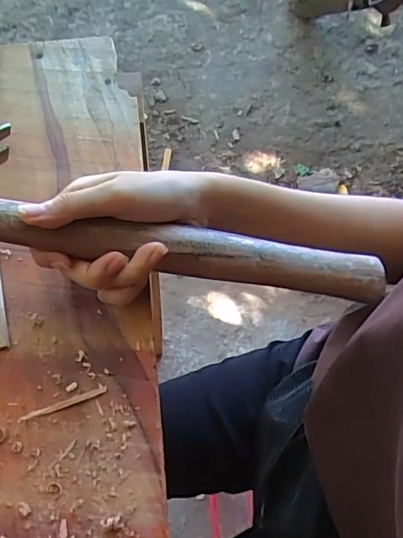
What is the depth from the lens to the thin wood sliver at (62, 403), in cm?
31.0
